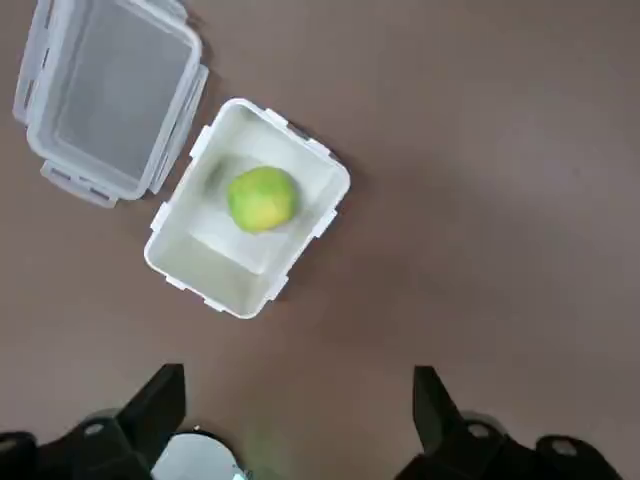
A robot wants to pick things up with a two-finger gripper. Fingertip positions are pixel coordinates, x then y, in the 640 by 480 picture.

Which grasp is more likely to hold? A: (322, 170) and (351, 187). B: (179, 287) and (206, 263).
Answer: B

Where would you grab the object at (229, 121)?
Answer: [[286, 234], [315, 248]]

